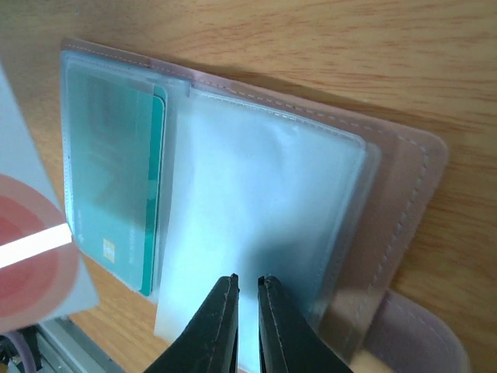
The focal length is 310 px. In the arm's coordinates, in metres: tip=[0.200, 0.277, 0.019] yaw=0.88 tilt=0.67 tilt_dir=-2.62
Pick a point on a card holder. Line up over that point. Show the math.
Card holder: at (303, 190)
Going straight down, the gripper lands at: (257, 285)
Gap right in the picture ≈ 0.015 m
Gap up in the picture ≈ 0.034 m
Picture right, in the arm's axes = (cos(yaw), sin(yaw)) = (cos(0.88), sin(0.88)) = (0.637, 0.771)
Picture up, in the arm's axes = (-sin(yaw), cos(yaw)) = (-0.771, 0.637)
Move = gap right · picture right + gap up · picture up = 0.015 · (0.637, 0.771) + 0.034 · (-0.771, 0.637) = (-0.017, 0.033) m
New position = tip + move = (0.200, 0.277) + (-0.017, 0.033) = (0.183, 0.310) m
Length of the move = √((-0.017)² + 0.033²) = 0.037 m
Lined up to begin with (within 0.02 m)? 0.037 ≥ 0.02, so no
